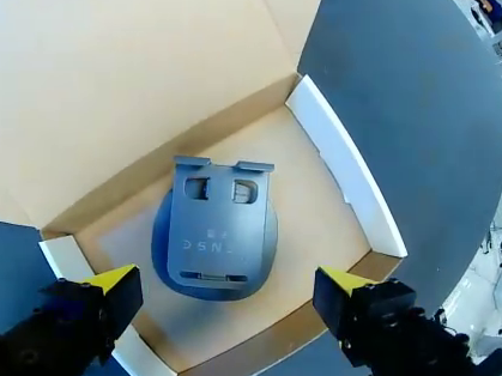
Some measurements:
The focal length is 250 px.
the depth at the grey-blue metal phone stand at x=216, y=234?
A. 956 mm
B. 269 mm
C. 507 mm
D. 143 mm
D
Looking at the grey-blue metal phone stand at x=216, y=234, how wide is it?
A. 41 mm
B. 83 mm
B
